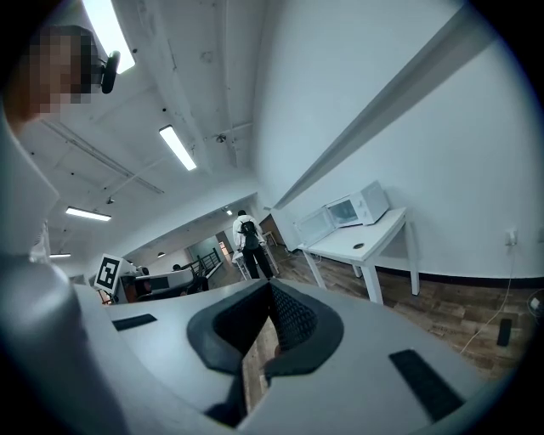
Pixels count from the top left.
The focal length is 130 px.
Estimate the camera's range to the spot at pixel (174, 155).
Answer:
2.32 m.
Let me check the distance from the microwave seen at (363, 206) to the spot at pixel (329, 270).
Answer:
1.49 m.
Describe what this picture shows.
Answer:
A tilted fisheye view of a white-walled room with a wood-look floor, showing a gripper in the foreground, a white table with an open microwave on it, and people further back under ceiling strip lights.
Which is farther from the spot the photo was taken from, the spot at pixel (285, 256) or the spot at pixel (367, 118)?
Answer:
The spot at pixel (285, 256).
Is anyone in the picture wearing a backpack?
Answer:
Yes, a person standing in the background has a dark backpack on.
Estimate depth: the microwave seen at (363, 206).
Answer:
0.78 m.
